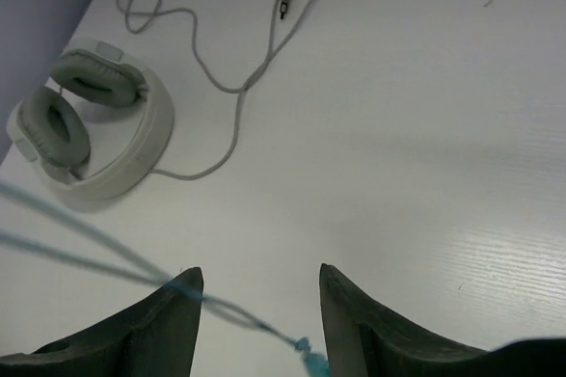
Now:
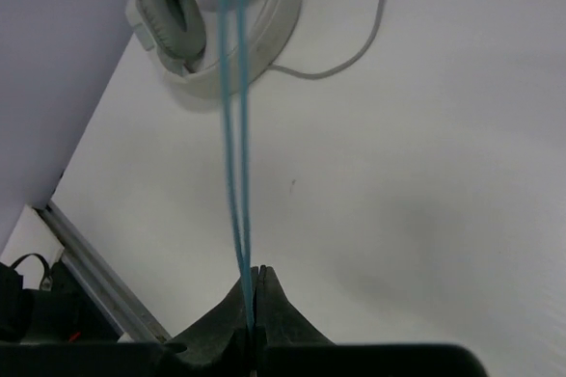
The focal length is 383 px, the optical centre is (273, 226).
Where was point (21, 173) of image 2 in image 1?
out of view
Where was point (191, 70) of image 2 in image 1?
[77, 176]
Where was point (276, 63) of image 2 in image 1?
[156, 167]
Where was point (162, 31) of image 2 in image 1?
[45, 145]
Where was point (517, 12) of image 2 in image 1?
[331, 126]
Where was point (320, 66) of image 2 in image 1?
[195, 168]
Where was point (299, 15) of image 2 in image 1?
[173, 127]
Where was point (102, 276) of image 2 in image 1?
out of view
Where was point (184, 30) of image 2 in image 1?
[68, 141]
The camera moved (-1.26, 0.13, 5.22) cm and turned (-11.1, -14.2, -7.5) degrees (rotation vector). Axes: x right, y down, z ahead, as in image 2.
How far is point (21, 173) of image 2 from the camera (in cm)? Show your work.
Same point in image 1: out of view, so can't triangulate
Estimated depth ~ 62.6 cm
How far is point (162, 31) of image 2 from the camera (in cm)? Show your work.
Same point in image 1: (45, 145)
Lens distortion: small
Without the rotation = (45, 145) rotated by (11.1, 14.2, 7.5) degrees = (165, 54)
Parallax in y = 54 - 31 = 23 px
Pixels from centre = 54 - 226 = -172 px
Depth = (focal length * move down - pixels from centre * move ahead) / parallax = (383 * 0.13 - (-172) * 5.22) / 23 = (49.79 - (-897.84)) / 23 = 947.63 / 23 = 41.2 cm
